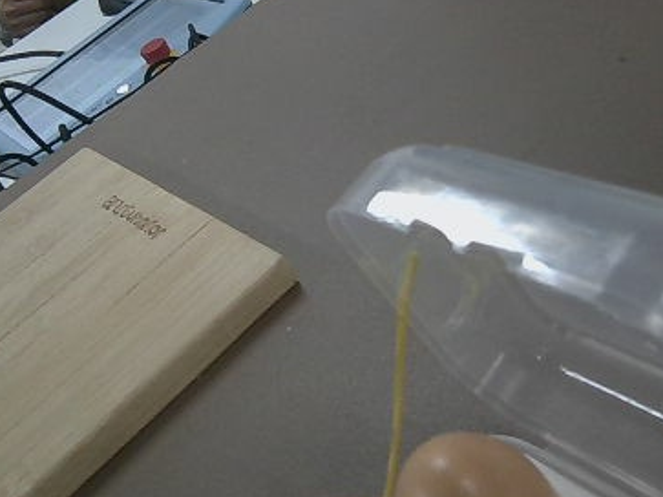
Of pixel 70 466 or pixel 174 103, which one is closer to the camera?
pixel 70 466

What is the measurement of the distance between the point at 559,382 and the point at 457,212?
0.101m

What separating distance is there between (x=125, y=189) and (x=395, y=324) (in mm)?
217

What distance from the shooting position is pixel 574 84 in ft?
1.363

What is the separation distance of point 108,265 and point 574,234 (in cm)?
33.6

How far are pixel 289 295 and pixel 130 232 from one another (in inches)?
4.47

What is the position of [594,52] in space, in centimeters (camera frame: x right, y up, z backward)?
(13.4, 10.0, -42.8)

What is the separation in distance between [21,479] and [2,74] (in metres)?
0.938

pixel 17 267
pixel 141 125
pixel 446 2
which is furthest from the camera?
pixel 141 125

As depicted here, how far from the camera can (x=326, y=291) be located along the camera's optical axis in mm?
380

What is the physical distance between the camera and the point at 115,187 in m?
0.500

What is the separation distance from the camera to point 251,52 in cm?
60.6

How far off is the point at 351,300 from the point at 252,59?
28.4 cm

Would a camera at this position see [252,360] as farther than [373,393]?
Yes

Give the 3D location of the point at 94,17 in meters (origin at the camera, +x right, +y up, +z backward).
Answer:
(-0.339, 0.330, -1.193)

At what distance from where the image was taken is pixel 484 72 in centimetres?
45.7

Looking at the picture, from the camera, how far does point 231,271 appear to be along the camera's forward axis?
0.392 metres

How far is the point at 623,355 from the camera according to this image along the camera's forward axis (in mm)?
231

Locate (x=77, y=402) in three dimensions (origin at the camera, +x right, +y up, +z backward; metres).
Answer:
(-0.109, -0.066, -0.369)

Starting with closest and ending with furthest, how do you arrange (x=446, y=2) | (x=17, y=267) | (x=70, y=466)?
(x=70, y=466)
(x=17, y=267)
(x=446, y=2)

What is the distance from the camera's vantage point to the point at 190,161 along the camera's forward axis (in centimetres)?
52.2

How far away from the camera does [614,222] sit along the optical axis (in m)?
0.141

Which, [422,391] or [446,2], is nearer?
[422,391]
